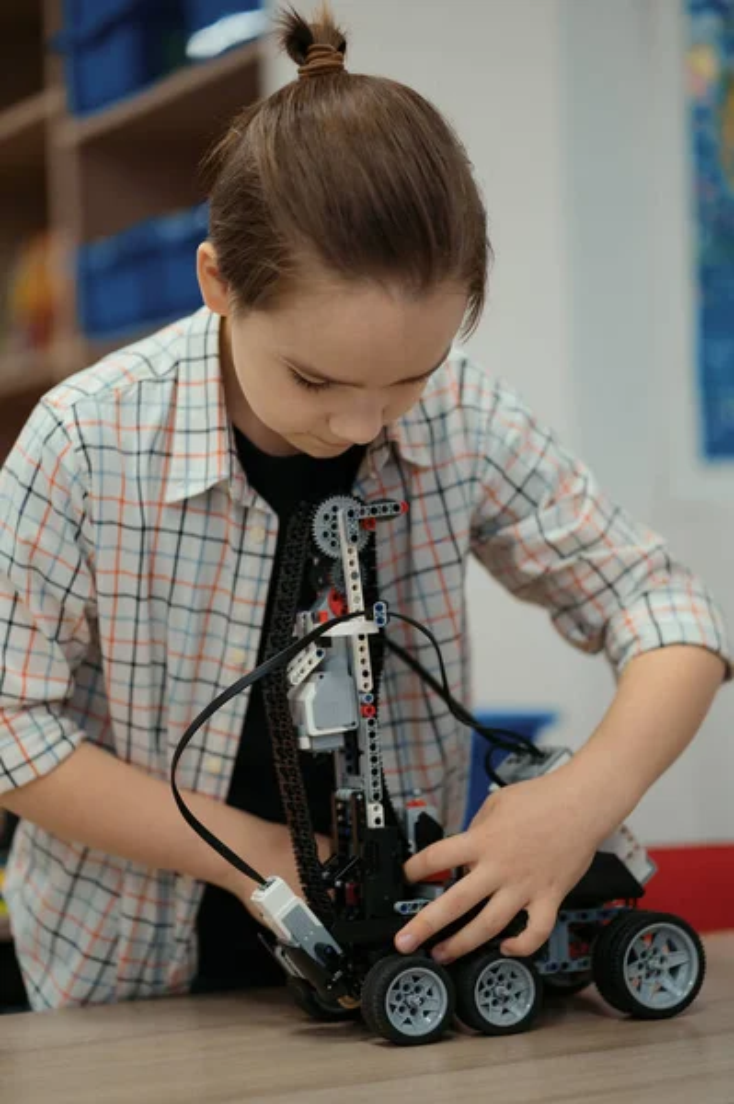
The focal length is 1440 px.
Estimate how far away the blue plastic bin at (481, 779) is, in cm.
145.1
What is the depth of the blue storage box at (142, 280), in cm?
275.6
